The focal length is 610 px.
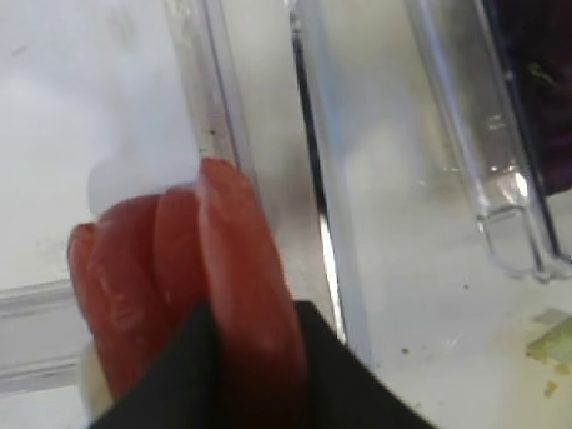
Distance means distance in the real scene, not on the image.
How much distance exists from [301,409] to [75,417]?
158 mm

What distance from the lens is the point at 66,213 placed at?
200 millimetres

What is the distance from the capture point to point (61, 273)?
8.08 inches

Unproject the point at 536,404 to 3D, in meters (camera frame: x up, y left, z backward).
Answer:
(-0.065, -0.085, -0.218)

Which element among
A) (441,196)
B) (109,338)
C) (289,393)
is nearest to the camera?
(289,393)

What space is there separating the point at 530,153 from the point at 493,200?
1.02 inches

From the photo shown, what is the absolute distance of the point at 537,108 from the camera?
17.7cm

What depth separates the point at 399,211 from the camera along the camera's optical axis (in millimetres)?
199

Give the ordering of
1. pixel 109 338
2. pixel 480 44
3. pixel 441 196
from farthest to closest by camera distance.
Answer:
pixel 441 196
pixel 480 44
pixel 109 338

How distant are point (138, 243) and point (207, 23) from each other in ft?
0.244

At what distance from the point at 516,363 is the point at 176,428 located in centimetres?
16.9

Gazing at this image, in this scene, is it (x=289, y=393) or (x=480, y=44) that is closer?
(x=289, y=393)

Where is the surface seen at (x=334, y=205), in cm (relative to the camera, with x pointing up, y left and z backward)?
(0.3, -1.5, -19.8)

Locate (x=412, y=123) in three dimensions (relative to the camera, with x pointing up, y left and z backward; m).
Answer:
(0.028, -0.039, -0.191)

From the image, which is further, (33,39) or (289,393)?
(33,39)

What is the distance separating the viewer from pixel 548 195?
7.78 inches

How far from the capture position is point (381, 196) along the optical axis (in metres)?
0.197

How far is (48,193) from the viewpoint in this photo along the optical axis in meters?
0.198

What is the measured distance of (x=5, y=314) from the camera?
21.0 cm

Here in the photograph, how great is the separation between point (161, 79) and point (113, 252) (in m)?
0.066

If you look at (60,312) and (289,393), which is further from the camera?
(60,312)

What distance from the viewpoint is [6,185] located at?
7.75 inches

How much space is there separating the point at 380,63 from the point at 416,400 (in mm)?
116
